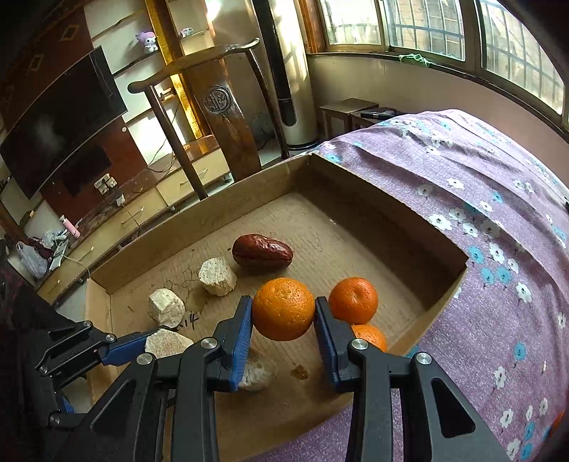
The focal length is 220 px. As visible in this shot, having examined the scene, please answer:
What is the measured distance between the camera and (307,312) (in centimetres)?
11.2

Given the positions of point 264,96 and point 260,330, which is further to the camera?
point 264,96

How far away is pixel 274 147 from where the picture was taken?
1.898 metres

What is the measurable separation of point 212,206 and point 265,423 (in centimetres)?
20.2

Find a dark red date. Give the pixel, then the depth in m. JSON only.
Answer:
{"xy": [263, 249], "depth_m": 0.167}

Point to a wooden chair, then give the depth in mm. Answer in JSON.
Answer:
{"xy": [227, 127], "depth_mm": 625}

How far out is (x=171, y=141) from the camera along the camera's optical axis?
0.541m

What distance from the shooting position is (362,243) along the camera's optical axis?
188 mm

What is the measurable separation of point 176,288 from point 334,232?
0.160m

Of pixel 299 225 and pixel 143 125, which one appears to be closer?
pixel 299 225

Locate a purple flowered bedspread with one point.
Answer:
(497, 219)

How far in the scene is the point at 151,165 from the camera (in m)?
1.600

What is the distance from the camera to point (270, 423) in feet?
0.356

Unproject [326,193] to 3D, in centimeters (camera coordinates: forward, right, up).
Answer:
(23.5, 5.0, 5.8)

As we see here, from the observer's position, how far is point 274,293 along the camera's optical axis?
11.6 centimetres

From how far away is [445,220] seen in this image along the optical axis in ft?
0.616

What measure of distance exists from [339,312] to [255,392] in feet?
0.259

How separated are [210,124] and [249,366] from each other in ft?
2.285

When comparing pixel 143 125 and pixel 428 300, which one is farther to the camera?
pixel 143 125

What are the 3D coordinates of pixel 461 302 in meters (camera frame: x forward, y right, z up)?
(0.133, 0.152, -0.049)

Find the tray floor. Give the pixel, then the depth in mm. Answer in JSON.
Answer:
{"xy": [355, 228], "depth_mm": 200}
